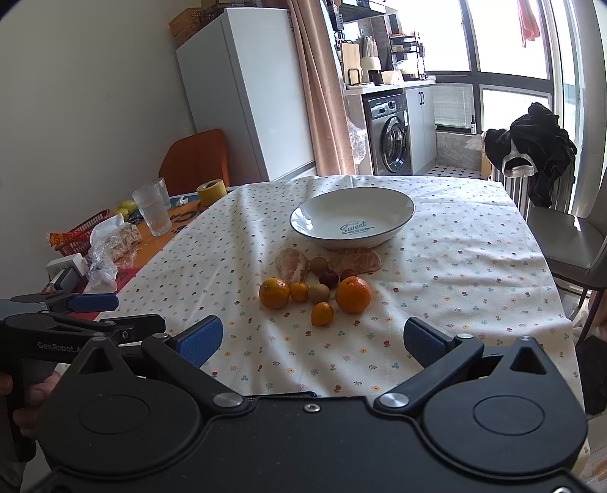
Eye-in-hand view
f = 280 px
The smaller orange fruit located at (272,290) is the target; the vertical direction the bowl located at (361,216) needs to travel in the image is down.
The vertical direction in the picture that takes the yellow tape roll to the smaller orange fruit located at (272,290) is down.
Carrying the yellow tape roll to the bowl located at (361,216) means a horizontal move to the right in the frame.
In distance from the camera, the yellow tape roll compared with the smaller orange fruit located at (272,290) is farther.
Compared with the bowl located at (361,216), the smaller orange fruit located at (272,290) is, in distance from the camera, closer.
